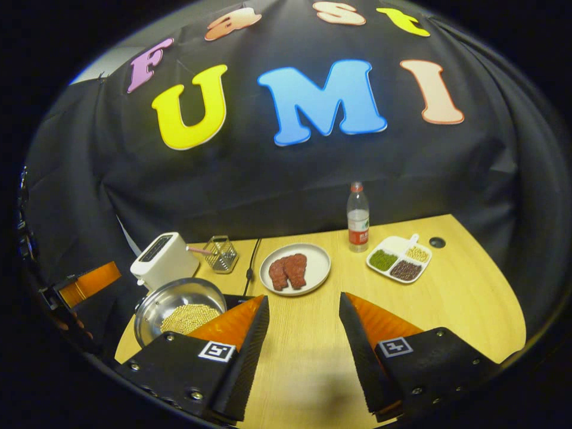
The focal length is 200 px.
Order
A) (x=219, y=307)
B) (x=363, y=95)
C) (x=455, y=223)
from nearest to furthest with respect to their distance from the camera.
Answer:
(x=219, y=307), (x=363, y=95), (x=455, y=223)

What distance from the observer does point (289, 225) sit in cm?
69.0

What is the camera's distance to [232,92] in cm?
46.0

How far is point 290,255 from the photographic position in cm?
55.2

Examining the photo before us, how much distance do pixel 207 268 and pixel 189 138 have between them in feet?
1.683

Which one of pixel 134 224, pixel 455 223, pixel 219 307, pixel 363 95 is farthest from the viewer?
pixel 134 224

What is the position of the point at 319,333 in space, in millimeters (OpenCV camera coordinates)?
(66, 289, 330)

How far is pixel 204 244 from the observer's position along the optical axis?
0.745 metres

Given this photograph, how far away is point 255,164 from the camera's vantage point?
58.0cm

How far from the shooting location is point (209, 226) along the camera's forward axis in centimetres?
71.8

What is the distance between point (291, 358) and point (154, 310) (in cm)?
36.0

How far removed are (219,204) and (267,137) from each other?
31.8 cm

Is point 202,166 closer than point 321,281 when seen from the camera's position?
No

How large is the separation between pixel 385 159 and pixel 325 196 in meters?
0.237

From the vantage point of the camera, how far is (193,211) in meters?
0.686

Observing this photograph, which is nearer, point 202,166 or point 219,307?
point 219,307

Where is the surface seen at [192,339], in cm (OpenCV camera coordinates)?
(-4.8, 6.9, 6.7)

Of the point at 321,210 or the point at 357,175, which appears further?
the point at 321,210

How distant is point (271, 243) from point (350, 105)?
589mm

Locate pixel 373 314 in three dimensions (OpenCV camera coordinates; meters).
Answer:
(0.055, 0.072, 0.097)

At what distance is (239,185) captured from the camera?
2.054 ft

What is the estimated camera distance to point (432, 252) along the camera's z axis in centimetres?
41.8

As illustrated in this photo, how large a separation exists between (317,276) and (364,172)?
0.377 metres
